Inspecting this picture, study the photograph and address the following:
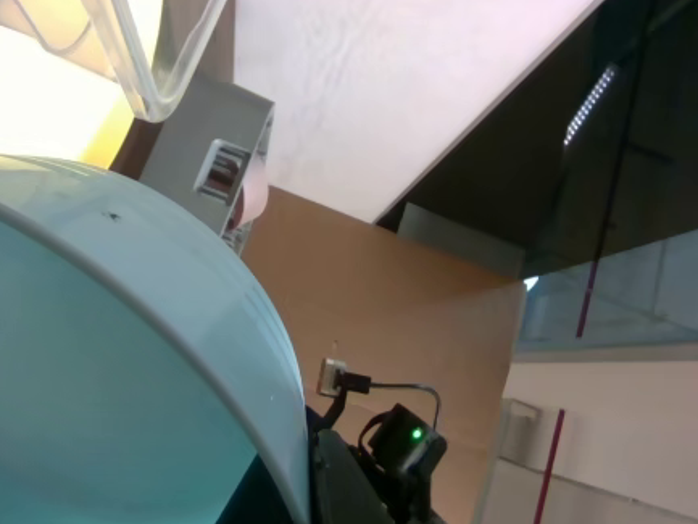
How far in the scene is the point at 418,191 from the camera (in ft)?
3.475

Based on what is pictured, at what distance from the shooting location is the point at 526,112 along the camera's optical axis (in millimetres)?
893

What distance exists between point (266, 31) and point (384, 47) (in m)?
0.161

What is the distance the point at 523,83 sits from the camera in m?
0.678

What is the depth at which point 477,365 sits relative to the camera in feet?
4.084

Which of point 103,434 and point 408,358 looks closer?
point 103,434

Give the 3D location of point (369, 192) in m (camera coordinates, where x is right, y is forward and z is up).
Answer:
(0.041, 1.131, 0.147)

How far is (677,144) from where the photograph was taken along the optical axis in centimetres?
100.0

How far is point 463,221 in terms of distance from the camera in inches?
50.68

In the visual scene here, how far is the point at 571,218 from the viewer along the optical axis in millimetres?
1252

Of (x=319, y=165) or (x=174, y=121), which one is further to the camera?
(x=319, y=165)

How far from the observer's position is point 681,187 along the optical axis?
3.730ft

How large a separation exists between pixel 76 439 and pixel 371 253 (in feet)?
3.673

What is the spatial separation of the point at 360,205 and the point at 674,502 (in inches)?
54.49

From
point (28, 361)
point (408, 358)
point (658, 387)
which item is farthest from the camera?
point (658, 387)

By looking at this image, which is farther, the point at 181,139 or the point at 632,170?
the point at 632,170

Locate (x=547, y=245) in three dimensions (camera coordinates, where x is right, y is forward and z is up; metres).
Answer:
(0.483, 1.342, 0.039)

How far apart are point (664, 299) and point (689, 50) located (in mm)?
1084

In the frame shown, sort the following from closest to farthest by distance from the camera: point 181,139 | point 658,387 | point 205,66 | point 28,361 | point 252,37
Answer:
1. point 28,361
2. point 181,139
3. point 205,66
4. point 252,37
5. point 658,387

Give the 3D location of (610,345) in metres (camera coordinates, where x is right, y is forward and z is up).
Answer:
(0.894, 1.892, -0.291)

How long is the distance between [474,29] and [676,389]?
1496 millimetres

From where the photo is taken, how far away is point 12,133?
256 mm

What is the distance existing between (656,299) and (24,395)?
189.0 cm
